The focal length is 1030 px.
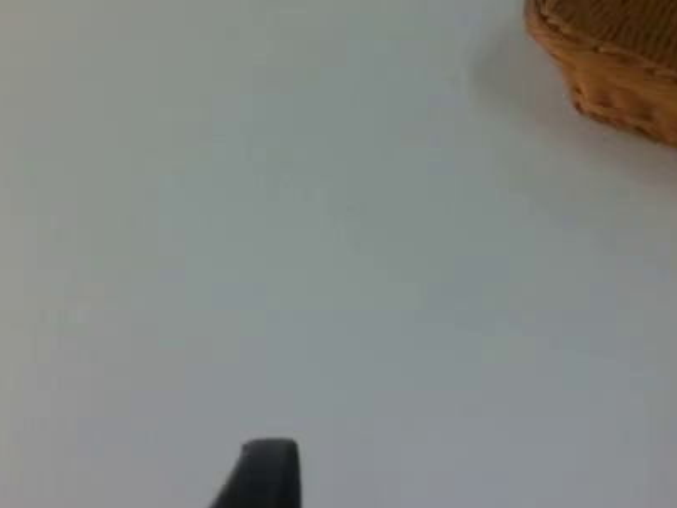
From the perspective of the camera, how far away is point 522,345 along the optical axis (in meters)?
0.463

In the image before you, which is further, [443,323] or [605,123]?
[605,123]

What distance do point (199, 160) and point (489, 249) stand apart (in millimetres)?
163

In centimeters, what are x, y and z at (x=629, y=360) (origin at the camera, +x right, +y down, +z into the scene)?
(12.6, 4.6, 45.4)

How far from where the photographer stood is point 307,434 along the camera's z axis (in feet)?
1.452

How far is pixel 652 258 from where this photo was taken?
1.601ft

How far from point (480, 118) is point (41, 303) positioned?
24.7 centimetres

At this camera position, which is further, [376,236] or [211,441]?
[376,236]

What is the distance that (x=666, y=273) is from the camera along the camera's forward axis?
1.581 ft

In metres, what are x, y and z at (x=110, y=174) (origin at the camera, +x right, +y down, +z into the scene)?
(-0.122, -0.043, 0.548)

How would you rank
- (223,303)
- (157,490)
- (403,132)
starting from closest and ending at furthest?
1. (157,490)
2. (223,303)
3. (403,132)

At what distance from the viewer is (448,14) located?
0.611 metres

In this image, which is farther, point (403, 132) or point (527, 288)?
point (403, 132)

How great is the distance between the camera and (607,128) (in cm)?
54.2

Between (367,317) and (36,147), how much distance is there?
21.8cm

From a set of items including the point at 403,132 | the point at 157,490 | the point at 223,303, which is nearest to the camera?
the point at 157,490

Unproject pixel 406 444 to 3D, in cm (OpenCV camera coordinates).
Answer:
(2.9, 8.0, 43.7)

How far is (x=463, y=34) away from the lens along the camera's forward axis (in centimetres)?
59.8

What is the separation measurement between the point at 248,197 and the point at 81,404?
5.37 inches

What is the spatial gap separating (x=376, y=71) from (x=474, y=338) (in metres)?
0.188

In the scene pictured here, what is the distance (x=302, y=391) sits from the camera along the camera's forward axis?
17.96 inches

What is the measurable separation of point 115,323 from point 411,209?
15.5 centimetres

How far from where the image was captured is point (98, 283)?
0.502 meters
